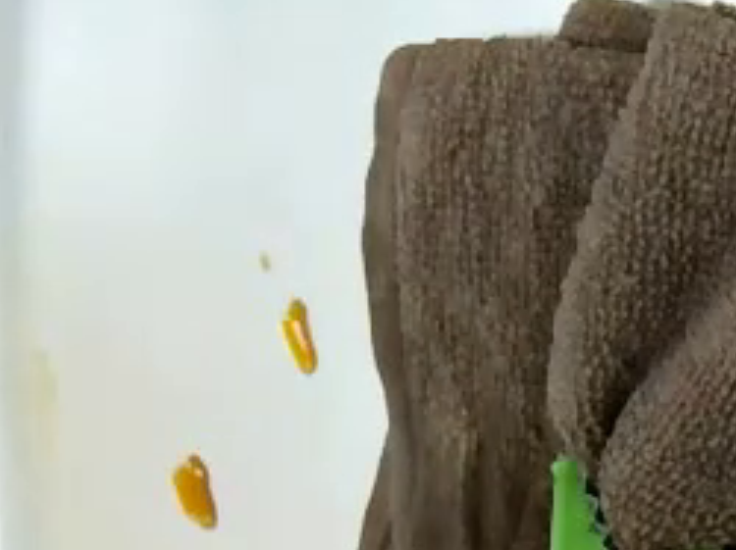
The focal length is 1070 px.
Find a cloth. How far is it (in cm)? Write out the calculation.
Position in the image: (675, 236)
Endpoints: (690, 549), (730, 10)
Size in the image = √((730 − 690)² + (549 − 10)²) = 540 px
Actual size ≈ 6.4 cm
Depth = focal length × actual size / size in the image = 1070 × 6.4 / 540 = 12.7 cm
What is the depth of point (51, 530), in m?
0.27
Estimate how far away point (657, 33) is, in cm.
12.8
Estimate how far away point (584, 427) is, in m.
0.13
